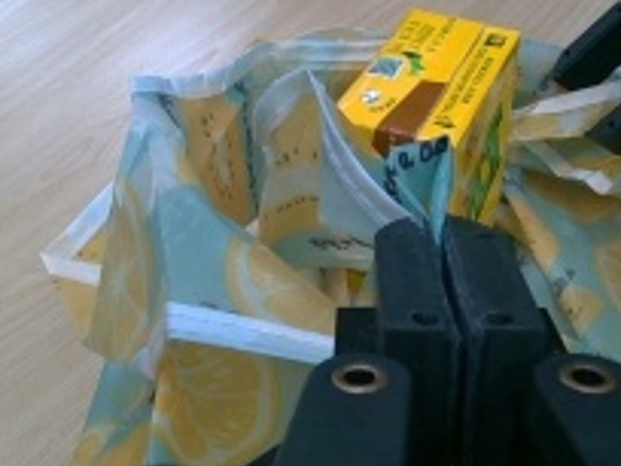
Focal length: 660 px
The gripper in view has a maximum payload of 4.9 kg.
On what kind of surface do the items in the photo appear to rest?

The items appear to rest on a light, wood-grain surface.

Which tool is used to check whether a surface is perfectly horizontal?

A spirit level

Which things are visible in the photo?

A patterned bag, a yellow box, and a black gripper

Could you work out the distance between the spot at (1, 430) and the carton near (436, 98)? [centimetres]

20.3

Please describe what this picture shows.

A black gripper is positioned at a citrus-patterned bag that holds a yellow box, with a light wood-grain surface beneath.

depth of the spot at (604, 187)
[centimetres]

25.8

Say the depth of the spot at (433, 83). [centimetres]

19.5

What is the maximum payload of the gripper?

4.9 kg

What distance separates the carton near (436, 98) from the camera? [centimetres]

19.1

